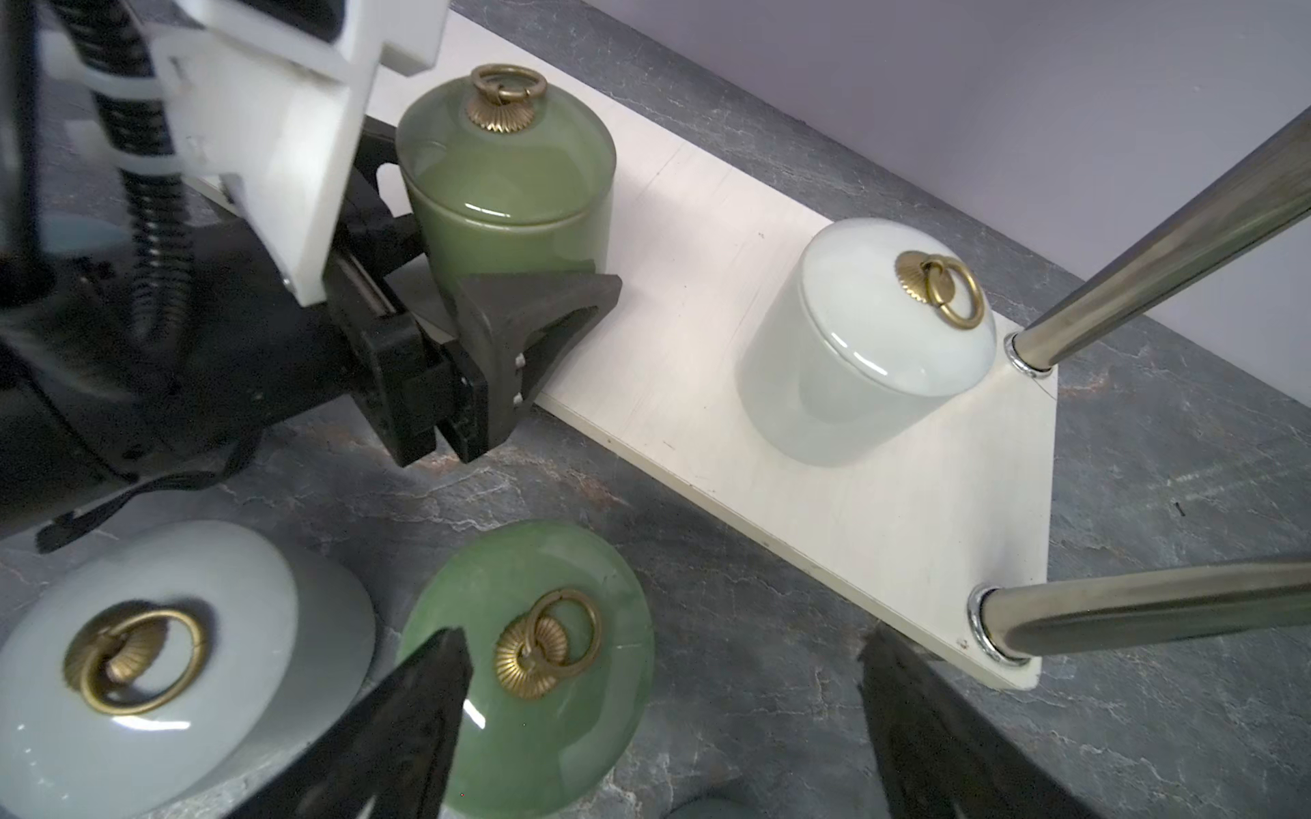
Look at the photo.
From the camera's view, which of the two is not the leftmost: the white canister @ (876, 336) or the teal cylinder @ (534, 749)? -> the white canister
Of the teal cylinder @ (534, 749) or the white canister @ (876, 336), which would a left-moving sweep hit last? -> the teal cylinder
Compared with the green canister @ (502, 149), does the white canister @ (876, 336) have more room between it and the photo's top edge? -> yes
